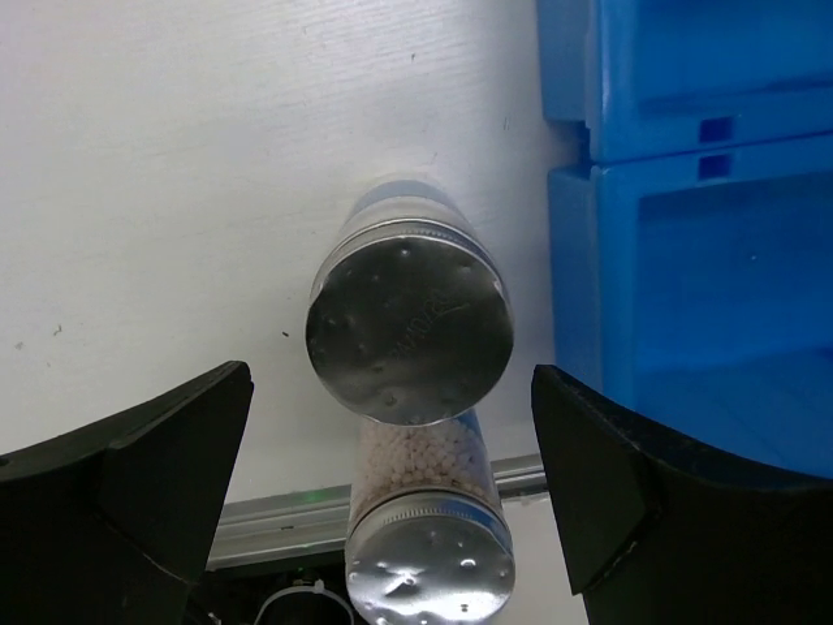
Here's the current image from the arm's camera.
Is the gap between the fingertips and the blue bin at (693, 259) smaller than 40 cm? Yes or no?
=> yes
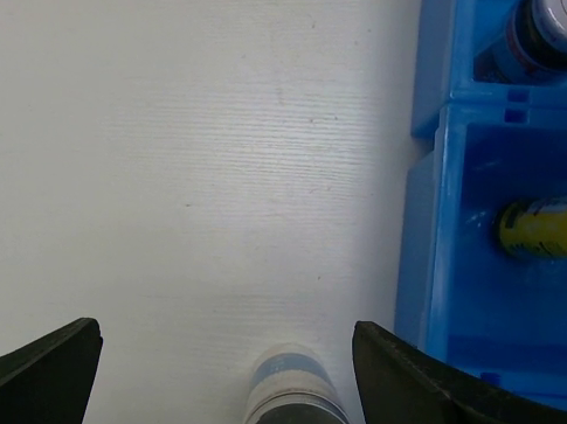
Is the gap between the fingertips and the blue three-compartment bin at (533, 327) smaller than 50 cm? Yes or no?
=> yes
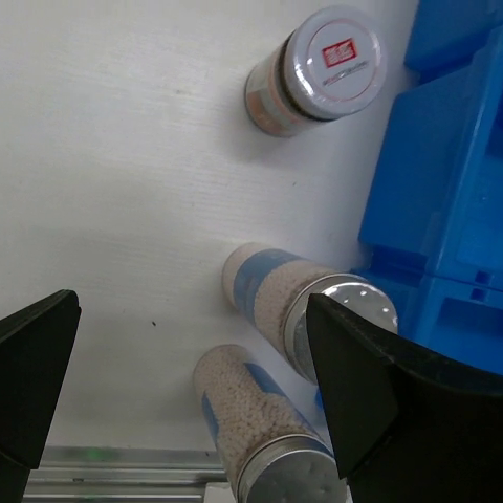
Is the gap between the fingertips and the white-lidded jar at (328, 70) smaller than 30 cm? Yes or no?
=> yes
